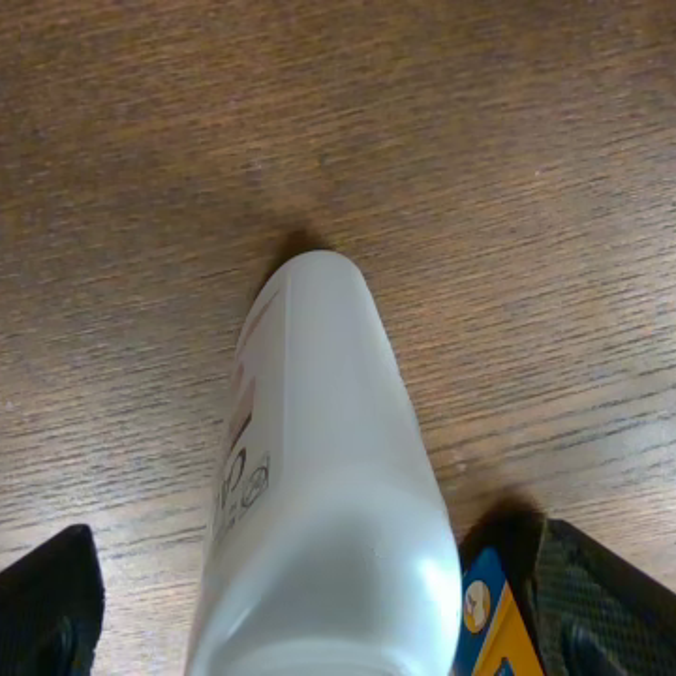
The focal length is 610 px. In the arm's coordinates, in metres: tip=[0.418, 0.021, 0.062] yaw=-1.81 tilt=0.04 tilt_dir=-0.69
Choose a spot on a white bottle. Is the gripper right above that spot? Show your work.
White bottle: at (331, 594)
Going straight down, the gripper lands at: (315, 357)
Gap right in the image ≈ 0.002 m
Gap up in the image ≈ 0.019 m (measured parallel to the ground, though from here the point appears below the landing spot)
Image right, in the arm's axes = (cos(yaw), sin(yaw)) = (cos(-1.81), sin(-1.81)) = (-0.237, -0.972)
Image up, in the arm's axes = (-sin(yaw), cos(yaw)) = (0.972, -0.237)
Move = gap right * image right + gap up * image up = 0.002 * (-0.237, -0.972) + 0.019 * (0.972, -0.237) = (0.018, -0.006) m
New position = tip + move = (0.418, 0.021) + (0.018, -0.006) = (0.436, 0.015) m
Distance to move = sqrt(0.018^2 + (-0.006)^2) = 0.019 m
Lined up (within 0.02 m)? 0.019 < 0.02, so yes
